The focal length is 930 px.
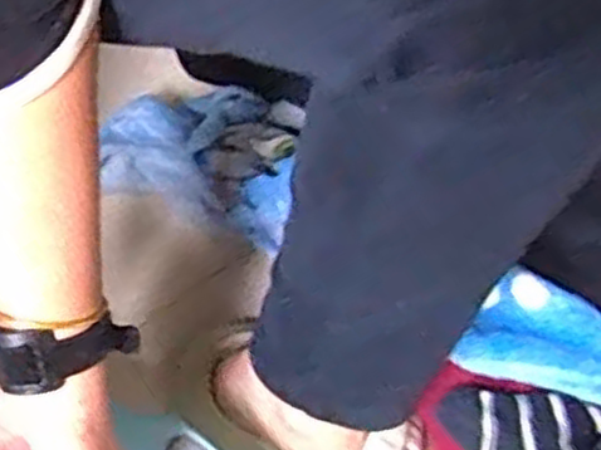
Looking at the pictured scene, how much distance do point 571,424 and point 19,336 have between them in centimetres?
32.4

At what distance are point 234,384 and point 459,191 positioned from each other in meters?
0.266

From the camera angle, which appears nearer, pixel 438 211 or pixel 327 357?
pixel 438 211

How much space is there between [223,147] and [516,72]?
0.379 meters

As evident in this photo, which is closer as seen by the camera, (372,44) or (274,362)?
(372,44)

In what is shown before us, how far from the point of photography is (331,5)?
30.5cm

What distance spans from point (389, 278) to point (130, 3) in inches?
6.53

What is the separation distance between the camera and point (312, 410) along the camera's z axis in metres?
0.535

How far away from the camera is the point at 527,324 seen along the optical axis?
567 millimetres

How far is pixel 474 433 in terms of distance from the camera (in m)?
0.547

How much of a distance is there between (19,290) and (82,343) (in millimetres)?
40

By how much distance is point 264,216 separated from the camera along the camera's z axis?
0.626 meters

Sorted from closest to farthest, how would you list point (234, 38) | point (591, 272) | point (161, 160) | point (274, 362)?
point (234, 38) < point (274, 362) < point (591, 272) < point (161, 160)

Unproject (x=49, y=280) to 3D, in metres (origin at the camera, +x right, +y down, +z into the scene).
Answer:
(-0.108, 0.024, 0.391)

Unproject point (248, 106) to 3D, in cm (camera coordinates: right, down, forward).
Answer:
(-3.9, -8.6, 68.6)

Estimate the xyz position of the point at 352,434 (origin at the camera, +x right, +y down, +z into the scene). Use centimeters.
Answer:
(3.1, 12.4, 55.0)

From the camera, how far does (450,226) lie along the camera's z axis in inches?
15.23

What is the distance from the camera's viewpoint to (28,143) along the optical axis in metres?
0.356

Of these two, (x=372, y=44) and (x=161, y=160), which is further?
(x=161, y=160)

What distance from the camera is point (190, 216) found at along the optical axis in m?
0.684

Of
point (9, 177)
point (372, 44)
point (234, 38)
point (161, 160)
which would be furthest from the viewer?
point (161, 160)

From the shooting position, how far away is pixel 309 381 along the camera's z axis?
1.685 feet

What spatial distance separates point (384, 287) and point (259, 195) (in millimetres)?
211
